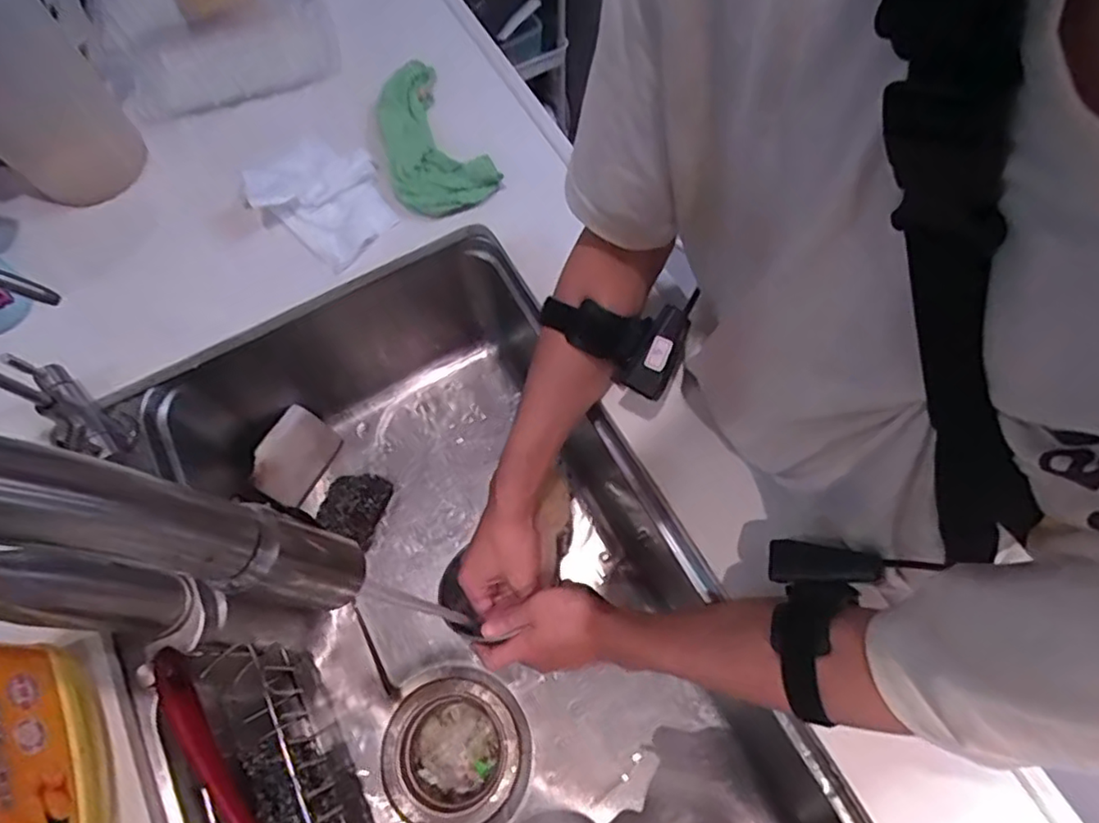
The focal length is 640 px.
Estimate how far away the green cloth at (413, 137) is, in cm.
64.5
